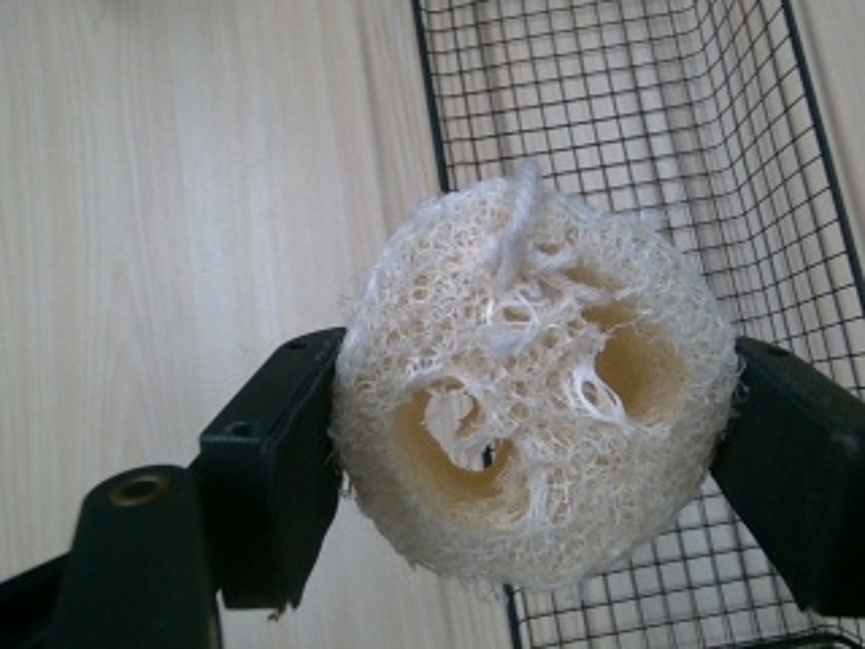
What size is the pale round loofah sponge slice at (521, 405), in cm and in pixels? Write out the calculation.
Actual size ~ 5.0 cm
Edge pixels: (443, 571), (612, 217)
Size in pixels = sqrt((612 - 443)**2 + (571 - 217)**2) = 392 px
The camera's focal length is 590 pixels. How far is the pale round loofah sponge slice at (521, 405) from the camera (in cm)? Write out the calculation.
Distance = focal length * actual size / size in pixels = 590 * 5.0 / 392 = 7.5 cm
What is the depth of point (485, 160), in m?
0.302
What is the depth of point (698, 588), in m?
0.271
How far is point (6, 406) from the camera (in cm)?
28.7
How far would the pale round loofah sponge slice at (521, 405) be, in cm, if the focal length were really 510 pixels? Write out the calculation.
Distance = focal length * actual size / size in pixels = 510 * 5.0 / 392 = 6.5 cm
